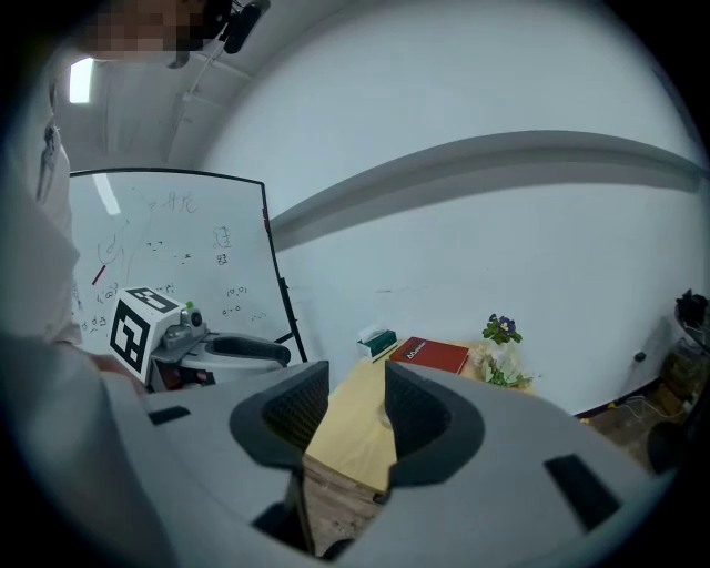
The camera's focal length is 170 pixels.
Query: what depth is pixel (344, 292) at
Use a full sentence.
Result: From where the picture was taken, pixel (344, 292) is about 86.6 cm away.
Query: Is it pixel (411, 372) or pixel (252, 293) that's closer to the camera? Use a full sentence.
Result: Of pixel (252, 293) and pixel (411, 372), the one nearer the lens is pixel (411, 372).
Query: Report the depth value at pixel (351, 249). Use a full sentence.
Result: The distance between the lens and pixel (351, 249) is 80.0 cm.
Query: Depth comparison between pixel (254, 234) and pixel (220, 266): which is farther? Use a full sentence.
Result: Between pixel (254, 234) and pixel (220, 266), the greater distance from the camera belongs to pixel (254, 234).
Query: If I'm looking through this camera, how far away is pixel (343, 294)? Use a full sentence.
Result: The camera sees pixel (343, 294) at a depth of 87.3 cm.
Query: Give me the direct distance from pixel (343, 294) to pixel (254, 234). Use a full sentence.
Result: Pixel (343, 294) and pixel (254, 234) sit about 54.6 cm from each other.
